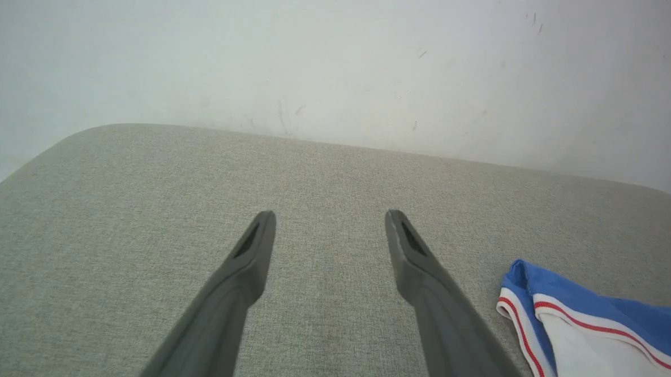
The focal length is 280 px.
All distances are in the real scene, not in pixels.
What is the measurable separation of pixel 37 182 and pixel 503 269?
0.49 m

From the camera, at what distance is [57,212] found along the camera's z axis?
0.855ft

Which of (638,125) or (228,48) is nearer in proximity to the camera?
(228,48)

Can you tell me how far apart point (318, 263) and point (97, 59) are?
58.2 centimetres

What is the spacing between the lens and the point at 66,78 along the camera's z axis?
523mm

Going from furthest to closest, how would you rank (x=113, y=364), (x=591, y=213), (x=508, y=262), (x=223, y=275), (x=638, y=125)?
1. (x=638, y=125)
2. (x=591, y=213)
3. (x=508, y=262)
4. (x=113, y=364)
5. (x=223, y=275)

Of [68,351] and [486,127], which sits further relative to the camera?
[486,127]

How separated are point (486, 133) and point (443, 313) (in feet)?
1.91

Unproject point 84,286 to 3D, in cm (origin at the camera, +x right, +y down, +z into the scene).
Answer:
(-18.7, 7.3, 20.7)

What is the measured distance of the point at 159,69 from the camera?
506 millimetres

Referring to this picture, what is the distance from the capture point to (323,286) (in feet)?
0.74

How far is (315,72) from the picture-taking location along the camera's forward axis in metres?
0.50

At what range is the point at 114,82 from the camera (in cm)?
52.5

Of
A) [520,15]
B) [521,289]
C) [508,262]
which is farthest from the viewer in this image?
[520,15]

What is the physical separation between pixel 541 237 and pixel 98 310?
40.6 cm

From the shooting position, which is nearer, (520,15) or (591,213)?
(591,213)

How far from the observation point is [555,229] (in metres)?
0.31

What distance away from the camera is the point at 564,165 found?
23.43 inches

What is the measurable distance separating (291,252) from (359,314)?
0.252ft

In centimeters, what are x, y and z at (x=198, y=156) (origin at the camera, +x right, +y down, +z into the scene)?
(-17.4, -4.0, 35.6)

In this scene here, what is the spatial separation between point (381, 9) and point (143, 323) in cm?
49.0

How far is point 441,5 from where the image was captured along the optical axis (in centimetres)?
42.1

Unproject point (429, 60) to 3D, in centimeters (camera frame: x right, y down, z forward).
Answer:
(16.3, -22.2, 47.3)
